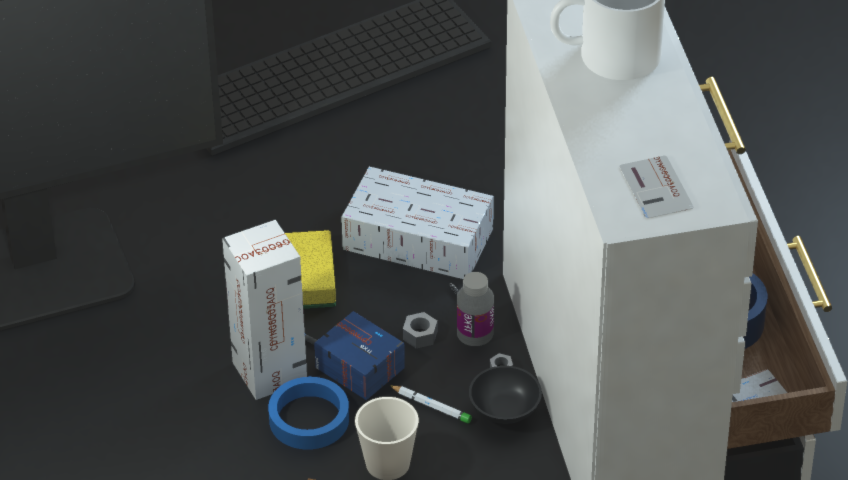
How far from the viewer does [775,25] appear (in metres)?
3.847

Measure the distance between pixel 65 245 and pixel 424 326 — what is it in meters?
0.481

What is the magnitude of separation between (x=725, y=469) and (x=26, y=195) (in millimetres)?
931

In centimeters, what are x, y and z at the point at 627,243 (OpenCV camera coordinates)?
(21.2, 0.4, 287.4)

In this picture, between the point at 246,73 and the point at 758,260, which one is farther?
the point at 246,73

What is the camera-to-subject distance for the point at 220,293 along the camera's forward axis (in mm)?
3481

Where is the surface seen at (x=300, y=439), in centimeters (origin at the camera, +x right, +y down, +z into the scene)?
(-14.7, 23.7, 328.1)

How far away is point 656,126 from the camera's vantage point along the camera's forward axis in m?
3.000

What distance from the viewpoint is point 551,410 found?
130.40 inches

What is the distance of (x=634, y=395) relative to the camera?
3.043m

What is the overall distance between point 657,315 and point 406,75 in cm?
90.1

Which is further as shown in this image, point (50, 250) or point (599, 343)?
point (50, 250)

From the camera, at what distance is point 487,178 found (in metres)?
3.629

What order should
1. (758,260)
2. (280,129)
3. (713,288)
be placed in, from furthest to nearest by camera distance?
(280,129)
(758,260)
(713,288)

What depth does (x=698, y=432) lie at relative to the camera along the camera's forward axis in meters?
3.110

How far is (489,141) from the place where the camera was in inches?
144.89

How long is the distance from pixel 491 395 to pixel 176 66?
0.553 metres
